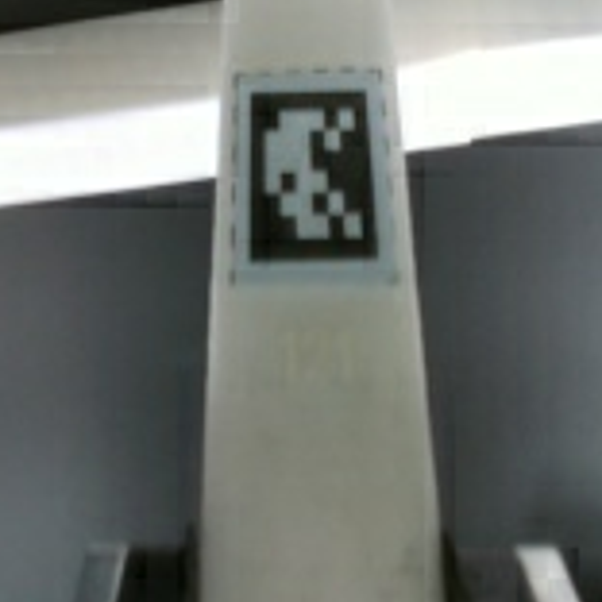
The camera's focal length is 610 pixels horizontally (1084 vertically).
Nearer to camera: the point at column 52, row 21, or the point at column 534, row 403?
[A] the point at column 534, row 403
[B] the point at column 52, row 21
[B] the point at column 52, row 21
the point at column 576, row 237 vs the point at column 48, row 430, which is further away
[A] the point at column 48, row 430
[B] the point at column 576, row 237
[A] the point at column 48, row 430
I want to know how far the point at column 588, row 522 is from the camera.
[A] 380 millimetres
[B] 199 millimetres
[A] 380 millimetres
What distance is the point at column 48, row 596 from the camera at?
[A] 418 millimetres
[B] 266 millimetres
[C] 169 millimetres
[A] 418 millimetres
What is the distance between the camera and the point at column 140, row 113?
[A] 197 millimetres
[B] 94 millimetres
[A] 197 millimetres
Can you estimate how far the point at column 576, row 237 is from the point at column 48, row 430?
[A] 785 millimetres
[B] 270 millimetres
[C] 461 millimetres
[B] 270 millimetres
